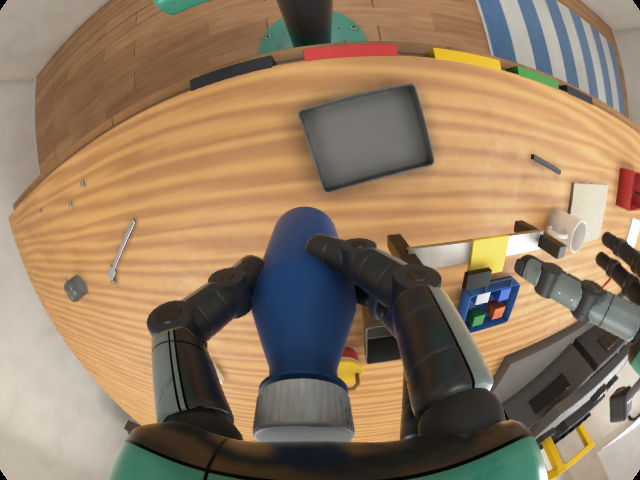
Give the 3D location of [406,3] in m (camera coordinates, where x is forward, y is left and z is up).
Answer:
(0.768, -0.471, 1.287)

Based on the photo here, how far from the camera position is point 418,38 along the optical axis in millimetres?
858

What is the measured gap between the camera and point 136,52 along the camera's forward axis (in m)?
0.847

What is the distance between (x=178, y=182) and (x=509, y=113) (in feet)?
2.495

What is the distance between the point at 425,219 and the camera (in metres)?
0.467

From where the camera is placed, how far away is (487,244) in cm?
31.4

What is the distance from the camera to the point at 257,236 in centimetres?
49.2

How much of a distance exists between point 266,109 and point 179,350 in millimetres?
439

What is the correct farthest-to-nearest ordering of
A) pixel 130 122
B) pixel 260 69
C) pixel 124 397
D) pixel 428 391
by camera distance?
pixel 124 397, pixel 130 122, pixel 260 69, pixel 428 391

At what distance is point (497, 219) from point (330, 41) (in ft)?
3.011

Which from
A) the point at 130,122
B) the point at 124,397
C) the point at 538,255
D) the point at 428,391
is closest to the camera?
the point at 428,391

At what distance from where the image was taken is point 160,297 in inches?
22.59

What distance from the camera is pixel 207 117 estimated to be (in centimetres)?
39.6

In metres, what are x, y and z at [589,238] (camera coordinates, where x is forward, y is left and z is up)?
(0.448, -0.960, 0.005)

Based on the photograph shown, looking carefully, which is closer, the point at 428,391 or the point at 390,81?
the point at 428,391

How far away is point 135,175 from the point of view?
439 millimetres

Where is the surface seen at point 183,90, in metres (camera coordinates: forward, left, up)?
(0.418, 0.323, 0.353)

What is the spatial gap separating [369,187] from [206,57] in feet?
4.054

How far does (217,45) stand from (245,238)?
1.187m

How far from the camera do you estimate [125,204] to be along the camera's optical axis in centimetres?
46.7

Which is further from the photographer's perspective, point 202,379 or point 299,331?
point 299,331

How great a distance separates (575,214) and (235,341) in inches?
44.01

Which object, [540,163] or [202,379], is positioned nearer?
[202,379]
